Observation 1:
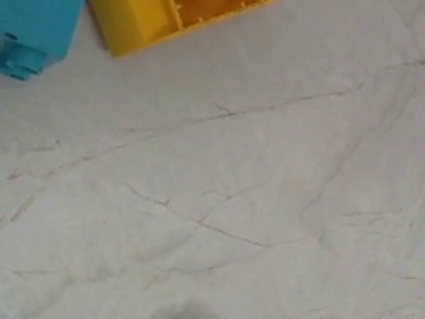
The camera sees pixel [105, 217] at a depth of 21 centimetres.
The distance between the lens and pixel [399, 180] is 27 centimetres.
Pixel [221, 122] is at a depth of 23 centimetres.
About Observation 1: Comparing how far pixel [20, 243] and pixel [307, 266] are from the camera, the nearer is pixel [20, 243].
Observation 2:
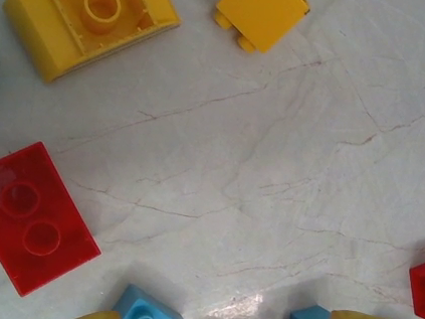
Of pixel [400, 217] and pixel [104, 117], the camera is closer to pixel [104, 117].
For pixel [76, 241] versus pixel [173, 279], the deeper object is pixel [173, 279].
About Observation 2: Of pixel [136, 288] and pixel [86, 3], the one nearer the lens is pixel [86, 3].
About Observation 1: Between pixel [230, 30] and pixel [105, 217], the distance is 8 centimetres.
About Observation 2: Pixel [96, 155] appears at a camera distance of 17 centimetres.
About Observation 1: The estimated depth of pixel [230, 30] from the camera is 23 centimetres.
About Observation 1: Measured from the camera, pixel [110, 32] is 20 centimetres away.
